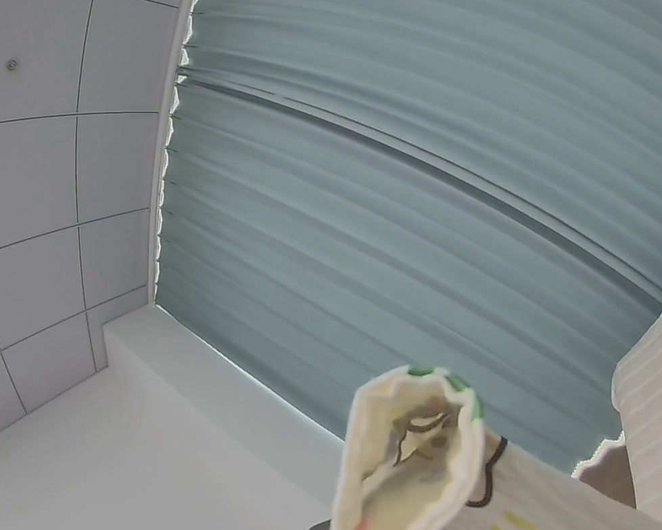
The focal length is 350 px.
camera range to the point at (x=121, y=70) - 5.2 ft.
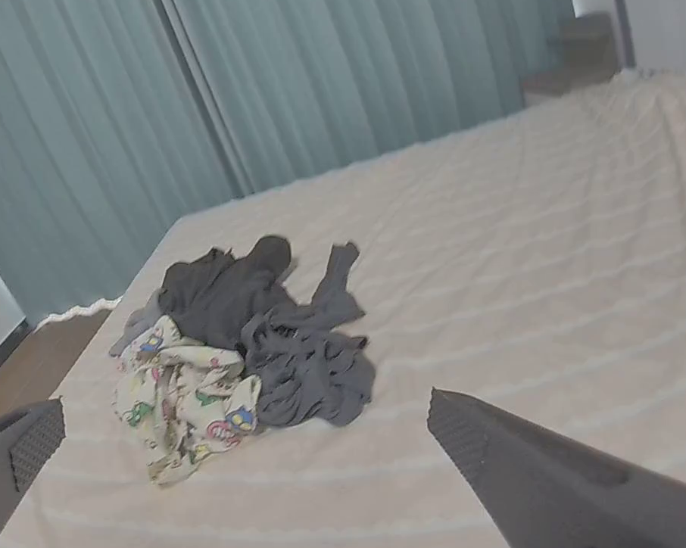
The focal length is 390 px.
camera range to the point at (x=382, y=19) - 4.6 ft.
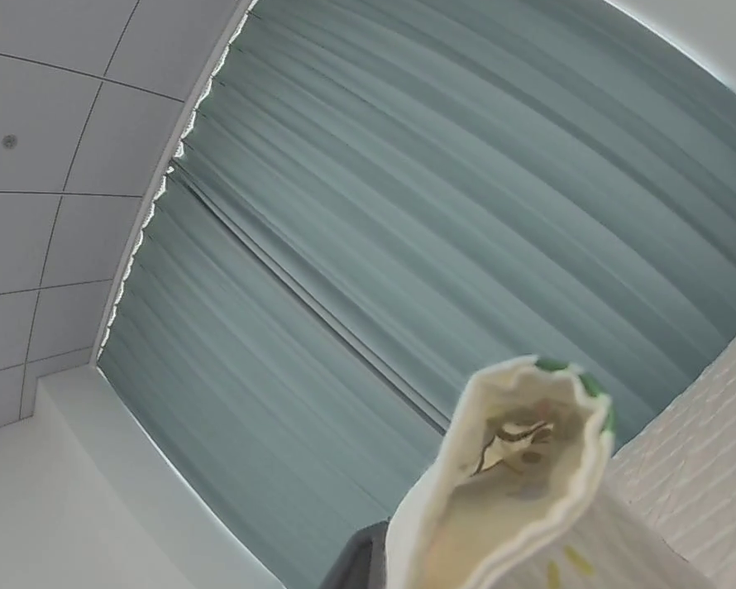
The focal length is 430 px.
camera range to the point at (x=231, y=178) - 6.9 ft.
